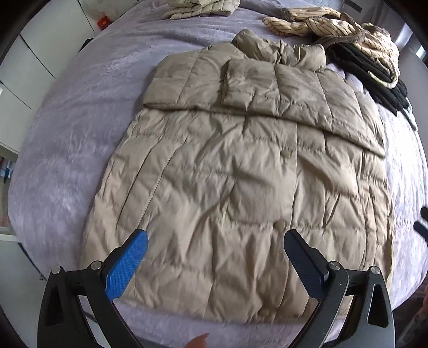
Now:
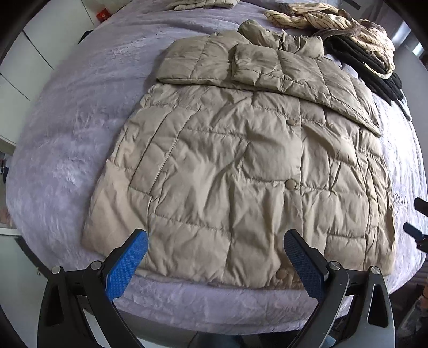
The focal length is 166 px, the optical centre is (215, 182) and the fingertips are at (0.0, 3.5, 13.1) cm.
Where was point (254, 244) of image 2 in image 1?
[235, 287]
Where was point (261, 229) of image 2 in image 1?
[243, 273]
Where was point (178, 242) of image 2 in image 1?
[162, 281]
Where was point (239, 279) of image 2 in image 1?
[220, 317]
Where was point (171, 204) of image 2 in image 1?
[155, 247]
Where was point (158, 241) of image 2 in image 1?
[145, 279]
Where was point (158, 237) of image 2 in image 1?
[144, 276]
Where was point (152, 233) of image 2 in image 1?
[139, 272]
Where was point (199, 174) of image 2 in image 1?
[183, 216]
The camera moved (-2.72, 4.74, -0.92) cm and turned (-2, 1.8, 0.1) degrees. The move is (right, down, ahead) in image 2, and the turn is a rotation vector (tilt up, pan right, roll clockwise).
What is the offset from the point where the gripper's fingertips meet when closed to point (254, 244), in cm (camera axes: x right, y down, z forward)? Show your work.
Match in image 1: (235, 287)
Lens distortion: too large to triangulate
Depth by eye ≈ 18.5 cm
Right of the camera ≈ 4.6 cm
Down from the camera ≈ 7.4 cm
Offset = (right, down, depth) − fingertips = (4.6, 7.4, 18.5) − (0.0, 3.5, 13.1) = (4.6, 3.9, 5.4) cm
Would the fingertips close on that exact spot? no
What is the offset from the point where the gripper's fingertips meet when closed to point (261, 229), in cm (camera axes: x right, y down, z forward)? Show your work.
Match in image 1: (243, 273)
Lens distortion: too large to triangulate
Depth by eye ≈ 19.0 cm
Right of the camera ≈ 5.6 cm
Down from the camera ≈ 5.6 cm
Offset = (right, down, depth) − fingertips = (5.6, 5.6, 19.0) − (0.0, 3.5, 13.1) = (5.6, 2.1, 5.9) cm
Would the fingertips close on that exact spot? no
